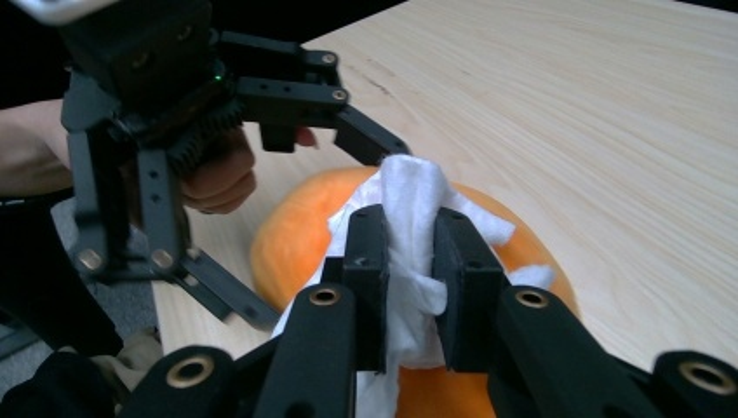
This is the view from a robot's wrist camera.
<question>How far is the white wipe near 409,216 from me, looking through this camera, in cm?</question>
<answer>10.4cm or so.</answer>
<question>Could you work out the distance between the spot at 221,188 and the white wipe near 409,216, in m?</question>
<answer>~0.128m</answer>
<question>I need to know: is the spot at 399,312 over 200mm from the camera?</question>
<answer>no</answer>
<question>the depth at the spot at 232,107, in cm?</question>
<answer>16.1cm from the camera.</answer>
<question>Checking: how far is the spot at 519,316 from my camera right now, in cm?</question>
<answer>Around 6.2cm.</answer>
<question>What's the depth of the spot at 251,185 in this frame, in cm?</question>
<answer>Approximately 21.5cm.</answer>
